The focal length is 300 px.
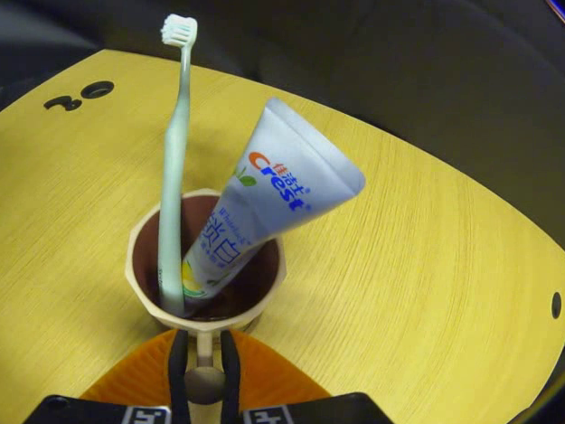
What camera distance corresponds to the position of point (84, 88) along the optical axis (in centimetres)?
34.8

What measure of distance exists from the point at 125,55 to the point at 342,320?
1.928 feet

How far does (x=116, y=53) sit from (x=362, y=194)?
20.85 inches

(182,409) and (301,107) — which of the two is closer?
(182,409)

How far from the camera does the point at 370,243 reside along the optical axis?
0.280m

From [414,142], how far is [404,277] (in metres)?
0.227

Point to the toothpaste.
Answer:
(272, 193)

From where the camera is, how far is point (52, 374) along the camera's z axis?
0.470ft

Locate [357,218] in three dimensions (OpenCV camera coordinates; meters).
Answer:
(0.079, 0.008, 0.295)

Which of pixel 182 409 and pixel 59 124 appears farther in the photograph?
pixel 59 124

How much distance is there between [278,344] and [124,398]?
0.512ft

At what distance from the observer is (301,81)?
0.368 metres

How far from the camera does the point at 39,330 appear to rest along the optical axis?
0.160m

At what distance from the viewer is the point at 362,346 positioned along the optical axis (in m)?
0.221

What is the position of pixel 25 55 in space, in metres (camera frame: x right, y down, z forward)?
(-0.516, -0.392, 0.346)

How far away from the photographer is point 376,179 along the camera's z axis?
0.333 meters

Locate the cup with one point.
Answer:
(144, 293)

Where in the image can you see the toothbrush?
(174, 166)

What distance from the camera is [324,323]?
227 mm

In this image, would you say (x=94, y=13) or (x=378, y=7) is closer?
(x=378, y=7)
